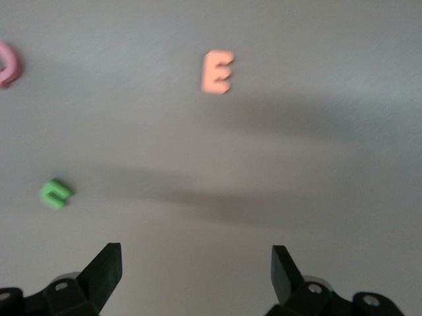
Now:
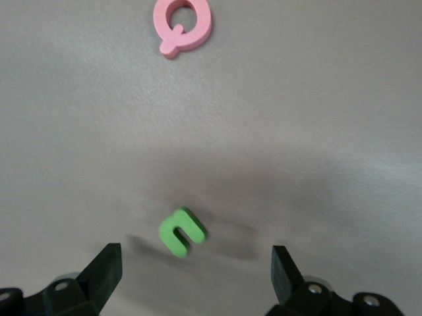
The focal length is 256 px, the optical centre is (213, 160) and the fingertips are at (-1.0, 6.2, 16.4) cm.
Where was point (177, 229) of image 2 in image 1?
[53, 192]
